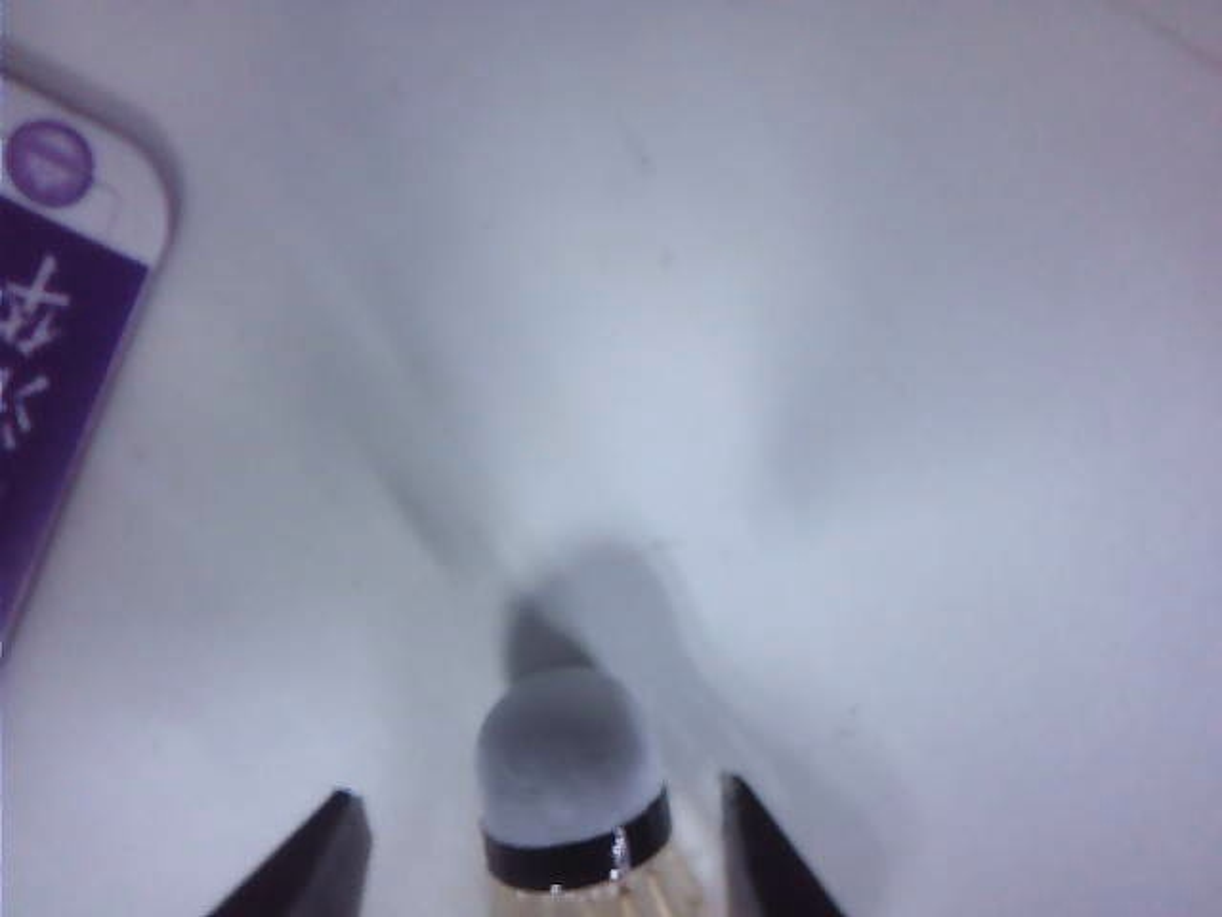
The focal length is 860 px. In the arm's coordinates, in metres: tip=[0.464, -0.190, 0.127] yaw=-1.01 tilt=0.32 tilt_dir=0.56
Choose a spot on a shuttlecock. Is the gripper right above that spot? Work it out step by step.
Shuttlecock: pixel (579, 845)
Where the gripper would land: (557, 715)
Gap right in the picture: about 0.003 m
Gap up in the picture: about -0.015 m
Picture right, in the arm's axes = (cos(yaw), sin(yaw)) = (cos(-1.01), sin(-1.01)) = (0.532, -0.847)
Picture up, in the arm's axes = (-sin(yaw), cos(yaw)) = (0.847, 0.532)
Move = gap right * picture right + gap up * picture up = 0.003 * (0.532, -0.847) + (-0.015) * (0.847, 0.532) = (-0.011, -0.011) m
Target = tip + move = (0.464, -0.190) + (-0.011, -0.011) = (0.453, -0.201) m
Length of the move = sqrt((-0.011)^2 + (-0.011)^2) = 0.016 m
Lined up (within 0.02 m)? 0.016 < 0.02, so yes
